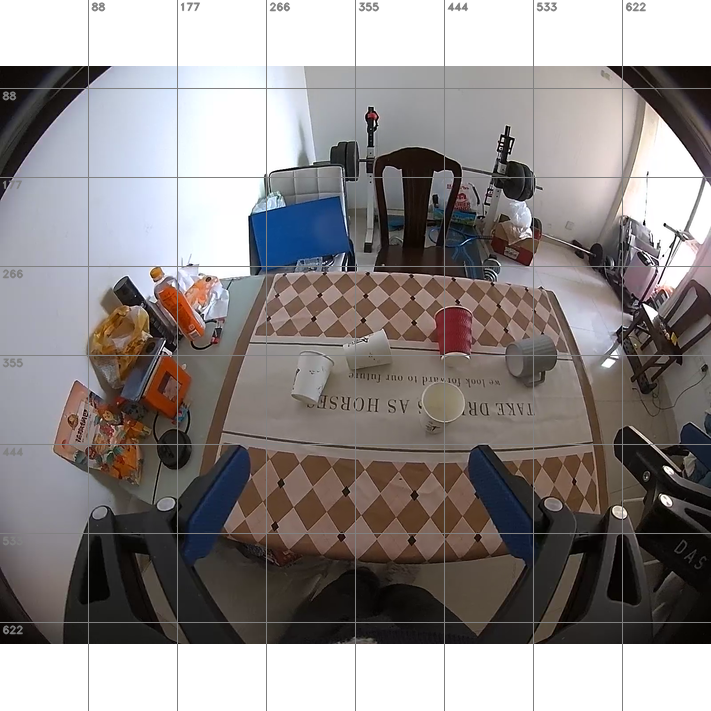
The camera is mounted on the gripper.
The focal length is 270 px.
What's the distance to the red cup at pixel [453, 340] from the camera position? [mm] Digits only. 541
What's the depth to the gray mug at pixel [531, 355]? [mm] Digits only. 499
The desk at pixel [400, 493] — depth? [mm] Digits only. 451
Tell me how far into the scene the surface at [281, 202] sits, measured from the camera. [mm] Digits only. 1162
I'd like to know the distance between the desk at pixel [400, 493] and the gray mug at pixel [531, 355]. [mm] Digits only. 390
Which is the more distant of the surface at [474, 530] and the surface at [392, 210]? surface at [392, 210]
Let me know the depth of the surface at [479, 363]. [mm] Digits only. 583
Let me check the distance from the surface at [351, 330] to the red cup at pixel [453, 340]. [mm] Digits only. 238
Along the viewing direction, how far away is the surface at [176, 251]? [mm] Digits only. 650
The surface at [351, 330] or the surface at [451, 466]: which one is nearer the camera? surface at [451, 466]
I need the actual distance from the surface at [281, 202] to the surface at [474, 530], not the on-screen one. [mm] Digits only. 1486
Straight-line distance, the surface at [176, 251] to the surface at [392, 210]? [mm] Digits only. 2151
